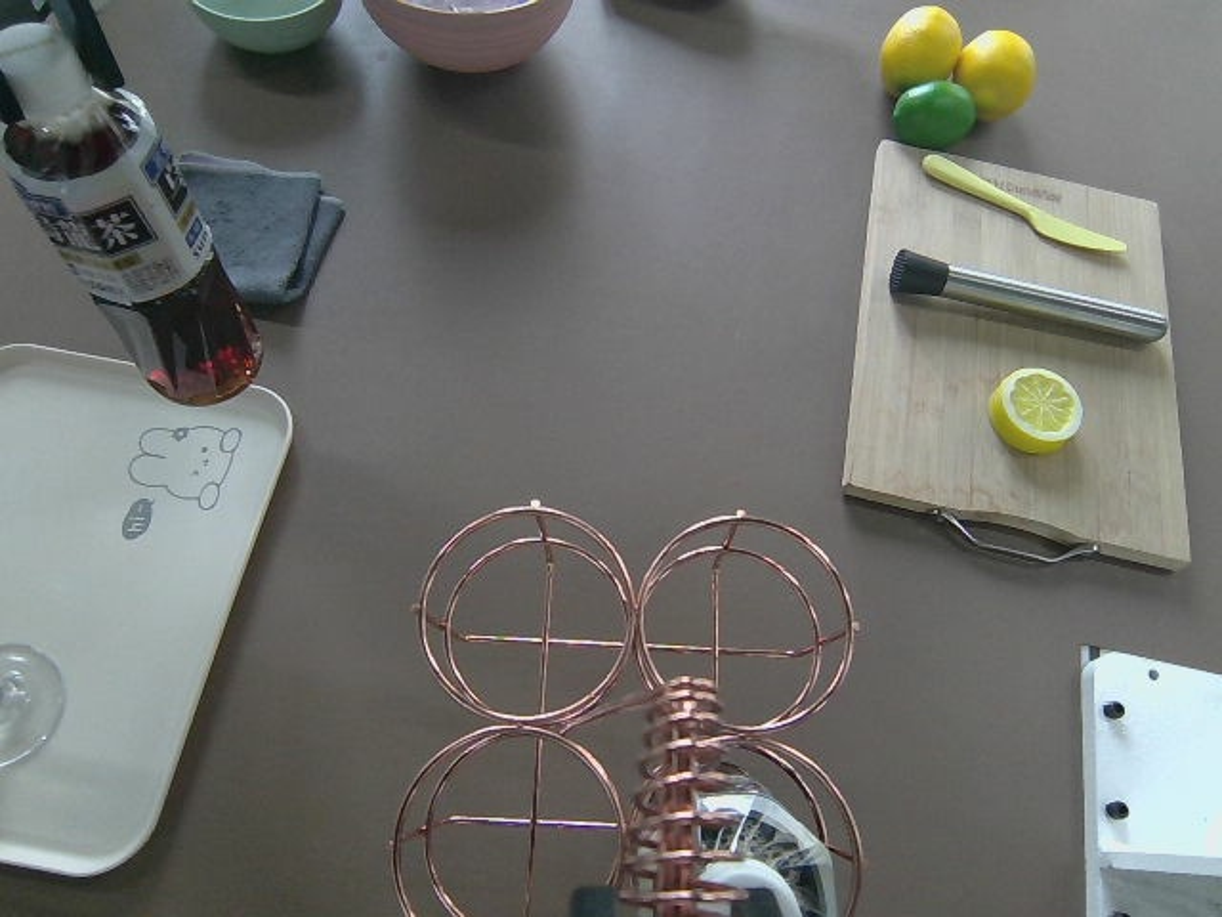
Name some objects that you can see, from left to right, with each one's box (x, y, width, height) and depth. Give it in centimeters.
- white tray: [0, 344, 292, 531], 55.8 cm
- clear glass: [0, 644, 65, 124], 50.8 cm
- gray folded cloth: [179, 151, 165, 155], 65.4 cm
- wooden cutting board: [842, 141, 348, 428], 61.6 cm
- yellow lemon: [880, 6, 82, 91], 74.2 cm
- metal muddler: [890, 250, 279, 92], 64.9 cm
- green lime: [894, 80, 82, 69], 73.5 cm
- yellow knife: [922, 155, 205, 97], 71.3 cm
- yellow lemon: [953, 31, 84, 91], 74.0 cm
- yellow lemon: [989, 367, 94, 88], 61.0 cm

